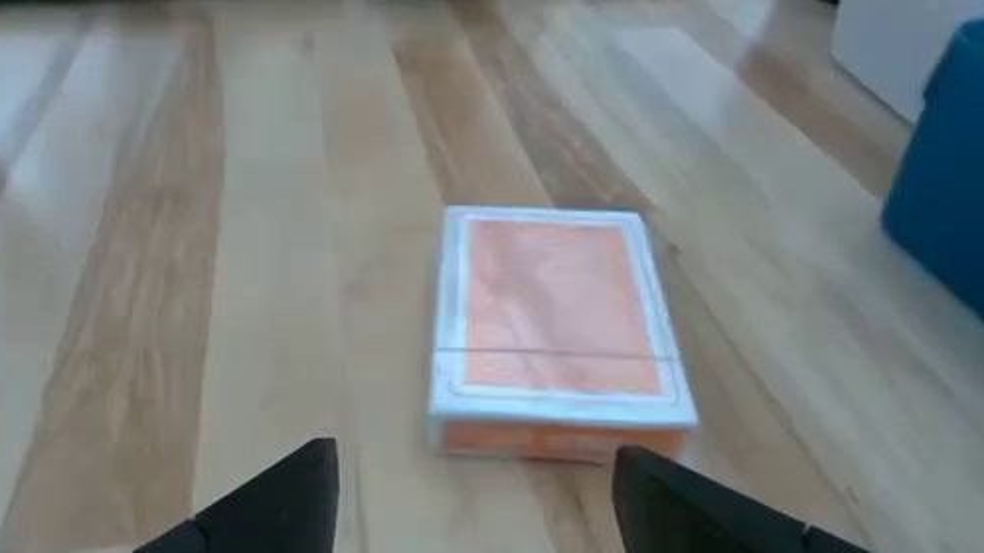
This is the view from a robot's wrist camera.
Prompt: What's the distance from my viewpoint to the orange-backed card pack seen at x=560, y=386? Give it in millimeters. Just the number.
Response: 165

